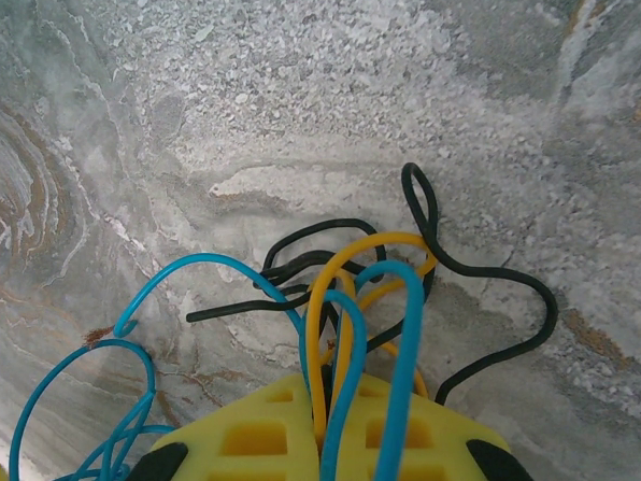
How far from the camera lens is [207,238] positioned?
10.9cm

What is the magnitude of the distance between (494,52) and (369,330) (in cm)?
6.2

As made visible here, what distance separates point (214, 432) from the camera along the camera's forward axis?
0.067 meters

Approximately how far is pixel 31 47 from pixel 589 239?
16.1 cm

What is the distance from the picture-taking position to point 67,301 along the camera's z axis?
131 mm

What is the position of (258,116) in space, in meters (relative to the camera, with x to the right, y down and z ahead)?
(-0.015, -0.030, 0.100)

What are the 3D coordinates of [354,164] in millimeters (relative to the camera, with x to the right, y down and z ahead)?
(7, -17, 92)

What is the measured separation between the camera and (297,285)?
99mm

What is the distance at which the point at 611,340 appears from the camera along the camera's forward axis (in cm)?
7.6

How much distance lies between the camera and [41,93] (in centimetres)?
12.9

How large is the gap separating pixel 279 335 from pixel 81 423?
0.081 m

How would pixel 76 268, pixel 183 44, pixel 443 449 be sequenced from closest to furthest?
pixel 443 449, pixel 183 44, pixel 76 268

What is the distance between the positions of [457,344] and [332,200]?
4.1cm

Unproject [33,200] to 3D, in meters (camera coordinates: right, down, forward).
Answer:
(-0.092, -0.013, 0.134)

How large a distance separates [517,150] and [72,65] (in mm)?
124

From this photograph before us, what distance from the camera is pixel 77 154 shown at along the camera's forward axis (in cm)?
12.5

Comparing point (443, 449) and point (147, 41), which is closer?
point (443, 449)

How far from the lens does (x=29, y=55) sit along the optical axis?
13.0 centimetres

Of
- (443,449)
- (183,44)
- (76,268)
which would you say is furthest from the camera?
(76,268)

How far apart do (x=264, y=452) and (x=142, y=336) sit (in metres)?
0.063

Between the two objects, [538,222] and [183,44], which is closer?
[538,222]

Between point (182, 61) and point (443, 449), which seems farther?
point (182, 61)

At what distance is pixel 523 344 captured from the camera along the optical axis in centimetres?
8.1
